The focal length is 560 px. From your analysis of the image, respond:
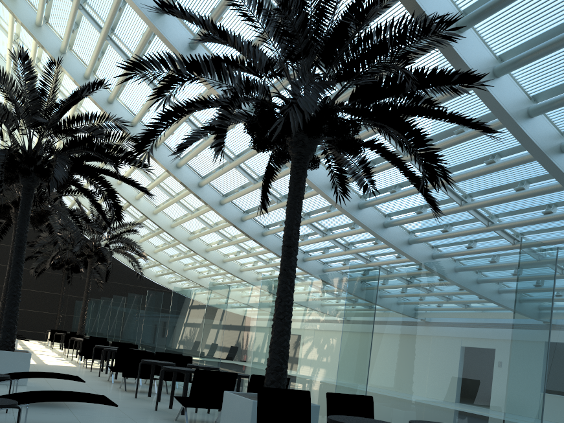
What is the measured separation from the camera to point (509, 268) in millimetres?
5966

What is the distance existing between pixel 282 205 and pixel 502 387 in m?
12.5

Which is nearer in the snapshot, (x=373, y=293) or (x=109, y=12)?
(x=373, y=293)

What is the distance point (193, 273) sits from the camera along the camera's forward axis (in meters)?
32.0

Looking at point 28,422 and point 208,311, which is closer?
point 28,422

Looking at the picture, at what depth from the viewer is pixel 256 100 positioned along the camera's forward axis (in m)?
7.69

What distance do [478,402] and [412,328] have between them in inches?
56.8

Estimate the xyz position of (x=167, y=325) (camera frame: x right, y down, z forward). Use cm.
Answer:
(-349, 343, 1687)

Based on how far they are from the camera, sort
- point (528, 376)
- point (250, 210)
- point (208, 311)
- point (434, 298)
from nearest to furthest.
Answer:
point (528, 376), point (434, 298), point (208, 311), point (250, 210)

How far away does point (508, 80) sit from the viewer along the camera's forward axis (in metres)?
9.72

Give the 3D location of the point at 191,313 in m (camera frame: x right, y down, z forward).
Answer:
(-2.43, 2.72, 15.02)

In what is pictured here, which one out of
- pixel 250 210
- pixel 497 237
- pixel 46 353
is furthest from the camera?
pixel 46 353

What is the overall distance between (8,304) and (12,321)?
0.36 meters

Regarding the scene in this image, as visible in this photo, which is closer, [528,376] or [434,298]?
[528,376]

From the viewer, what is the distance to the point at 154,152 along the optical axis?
765 inches

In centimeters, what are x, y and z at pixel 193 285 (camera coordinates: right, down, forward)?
(-562, 468, 3551)

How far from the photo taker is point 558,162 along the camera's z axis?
10067 mm

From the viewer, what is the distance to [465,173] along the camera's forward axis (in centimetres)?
1208

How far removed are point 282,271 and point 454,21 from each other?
370 centimetres

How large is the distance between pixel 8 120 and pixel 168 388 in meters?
6.93

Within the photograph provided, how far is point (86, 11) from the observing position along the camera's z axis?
1618 cm

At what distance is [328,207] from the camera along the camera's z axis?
17.2 meters

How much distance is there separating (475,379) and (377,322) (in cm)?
197
